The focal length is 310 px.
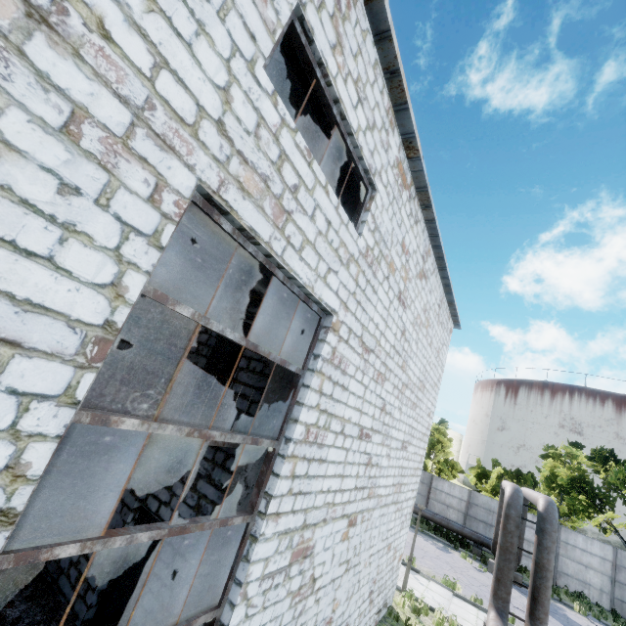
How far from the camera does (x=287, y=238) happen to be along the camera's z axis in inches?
150

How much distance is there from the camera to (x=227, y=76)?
2.83 meters

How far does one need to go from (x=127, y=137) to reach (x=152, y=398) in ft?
15.2

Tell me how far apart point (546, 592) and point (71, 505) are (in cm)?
1413

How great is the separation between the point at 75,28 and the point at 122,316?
5.97ft

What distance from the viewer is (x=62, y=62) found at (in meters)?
1.88

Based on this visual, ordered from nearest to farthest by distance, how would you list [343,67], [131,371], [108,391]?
1. [343,67]
2. [108,391]
3. [131,371]

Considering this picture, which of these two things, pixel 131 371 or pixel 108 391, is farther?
pixel 131 371

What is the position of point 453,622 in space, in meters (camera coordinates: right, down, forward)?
(5.02, 11.07, 11.20)

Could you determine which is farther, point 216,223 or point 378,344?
point 378,344

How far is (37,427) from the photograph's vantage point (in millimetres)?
2016

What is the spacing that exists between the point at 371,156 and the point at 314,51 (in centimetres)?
188

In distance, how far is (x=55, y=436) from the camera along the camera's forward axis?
2.10 m

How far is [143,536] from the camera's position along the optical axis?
9.52ft

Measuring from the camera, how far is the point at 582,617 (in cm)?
1705

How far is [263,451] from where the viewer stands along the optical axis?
5062 millimetres

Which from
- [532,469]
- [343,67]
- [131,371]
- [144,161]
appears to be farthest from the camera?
[532,469]

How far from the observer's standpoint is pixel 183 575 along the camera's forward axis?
17.2 feet

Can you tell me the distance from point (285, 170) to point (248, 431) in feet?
13.6

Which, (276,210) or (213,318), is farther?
(213,318)

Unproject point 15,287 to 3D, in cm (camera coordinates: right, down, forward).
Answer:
(-175, -15, 184)

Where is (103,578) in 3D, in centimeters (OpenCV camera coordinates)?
(-404, 511, 603)

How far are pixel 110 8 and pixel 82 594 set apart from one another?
354 inches
